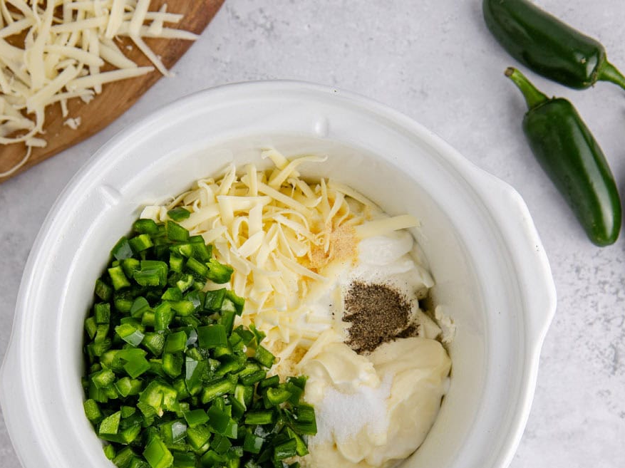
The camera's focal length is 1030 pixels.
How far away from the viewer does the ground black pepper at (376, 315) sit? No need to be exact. about 48 cm
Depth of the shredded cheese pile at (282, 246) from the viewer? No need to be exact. about 48 cm
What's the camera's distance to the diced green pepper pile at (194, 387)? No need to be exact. about 46 cm
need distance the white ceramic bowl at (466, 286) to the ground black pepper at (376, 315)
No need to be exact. about 4 cm
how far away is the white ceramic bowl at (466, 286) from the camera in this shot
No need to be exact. about 46 cm
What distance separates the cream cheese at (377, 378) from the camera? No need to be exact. about 47 cm
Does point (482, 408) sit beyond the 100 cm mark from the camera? no
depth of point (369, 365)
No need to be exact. about 48 cm
